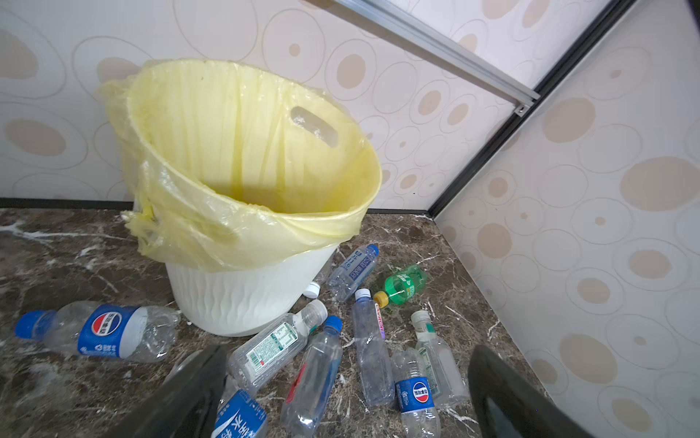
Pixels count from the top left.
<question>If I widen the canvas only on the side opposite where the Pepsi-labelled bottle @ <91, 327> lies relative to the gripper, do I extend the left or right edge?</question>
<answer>right</answer>
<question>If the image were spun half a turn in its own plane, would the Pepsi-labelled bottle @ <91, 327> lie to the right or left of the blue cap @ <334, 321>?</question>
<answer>right</answer>
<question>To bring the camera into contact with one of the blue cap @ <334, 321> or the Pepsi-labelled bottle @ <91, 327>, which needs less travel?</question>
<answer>the Pepsi-labelled bottle</answer>
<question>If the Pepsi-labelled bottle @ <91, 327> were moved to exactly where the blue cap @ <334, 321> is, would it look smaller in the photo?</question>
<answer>yes</answer>
